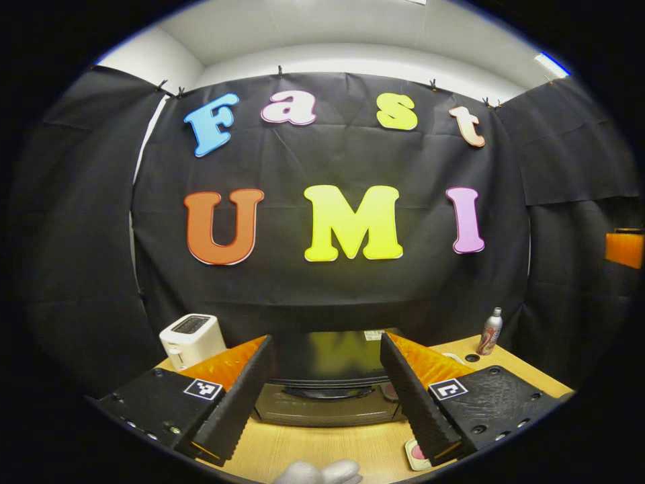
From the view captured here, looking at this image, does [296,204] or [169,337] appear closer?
[169,337]

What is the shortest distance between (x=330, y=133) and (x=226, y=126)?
0.415 meters

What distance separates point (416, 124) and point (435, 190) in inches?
13.77

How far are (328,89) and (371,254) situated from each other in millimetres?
801

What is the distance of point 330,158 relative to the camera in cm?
69.7

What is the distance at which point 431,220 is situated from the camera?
2.267ft

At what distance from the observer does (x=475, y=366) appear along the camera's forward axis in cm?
38.2

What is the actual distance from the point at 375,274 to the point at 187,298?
665 millimetres

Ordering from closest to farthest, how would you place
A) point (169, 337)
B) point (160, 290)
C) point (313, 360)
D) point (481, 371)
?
point (481, 371), point (313, 360), point (169, 337), point (160, 290)

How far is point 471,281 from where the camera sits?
67.1 cm

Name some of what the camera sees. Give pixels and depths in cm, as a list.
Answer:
- electric oven (326, 376): 26.0 cm
- white toaster (193, 339): 38.6 cm
- metal can (491, 331): 40.8 cm

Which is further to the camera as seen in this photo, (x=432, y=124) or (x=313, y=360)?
(x=432, y=124)

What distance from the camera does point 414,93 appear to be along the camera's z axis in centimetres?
71.9

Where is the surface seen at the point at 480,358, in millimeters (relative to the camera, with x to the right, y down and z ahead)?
(455, 386, 408)

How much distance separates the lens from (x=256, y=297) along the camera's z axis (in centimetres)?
64.9

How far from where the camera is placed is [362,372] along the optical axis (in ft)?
0.875

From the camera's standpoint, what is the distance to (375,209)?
0.694 meters

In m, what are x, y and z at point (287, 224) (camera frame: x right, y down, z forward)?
(-0.112, -0.062, 0.672)
